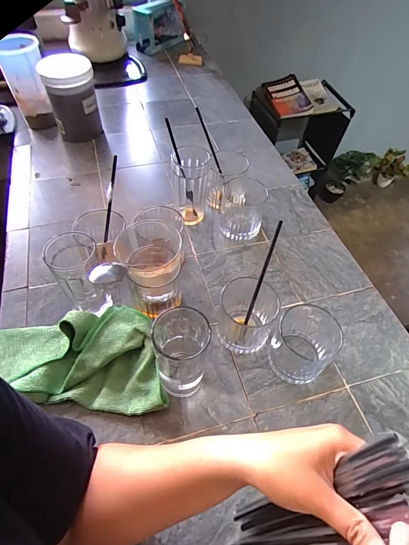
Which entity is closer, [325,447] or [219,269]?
[325,447]

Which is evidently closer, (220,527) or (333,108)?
(220,527)

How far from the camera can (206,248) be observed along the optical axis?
64.6 cm

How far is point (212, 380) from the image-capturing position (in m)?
0.49

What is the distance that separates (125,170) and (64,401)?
0.56 metres

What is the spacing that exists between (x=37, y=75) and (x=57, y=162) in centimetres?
18.5

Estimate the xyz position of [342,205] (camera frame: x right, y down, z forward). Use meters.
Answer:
(0.988, -0.483, 2.375)

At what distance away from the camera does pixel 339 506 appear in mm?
228

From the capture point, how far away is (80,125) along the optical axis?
84.0 centimetres

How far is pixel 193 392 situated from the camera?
1.544ft

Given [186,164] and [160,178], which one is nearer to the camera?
[186,164]

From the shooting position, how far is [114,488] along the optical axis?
0.30m

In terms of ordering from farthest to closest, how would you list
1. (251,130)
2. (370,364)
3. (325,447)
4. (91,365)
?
(251,130) → (370,364) → (91,365) → (325,447)

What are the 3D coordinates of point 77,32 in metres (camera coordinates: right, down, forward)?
(-0.396, -0.747, 1.030)

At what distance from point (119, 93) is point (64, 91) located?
1.069ft

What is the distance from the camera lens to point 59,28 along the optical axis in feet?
3.69

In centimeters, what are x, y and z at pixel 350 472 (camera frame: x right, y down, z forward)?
(10.3, 14.1, 23.3)

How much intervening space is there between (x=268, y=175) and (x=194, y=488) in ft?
2.22

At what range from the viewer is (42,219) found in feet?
2.19

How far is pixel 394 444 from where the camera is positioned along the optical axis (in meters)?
0.21

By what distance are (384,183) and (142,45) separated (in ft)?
6.84

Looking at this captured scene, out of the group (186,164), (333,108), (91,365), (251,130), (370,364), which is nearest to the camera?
(91,365)

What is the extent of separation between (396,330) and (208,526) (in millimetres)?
416
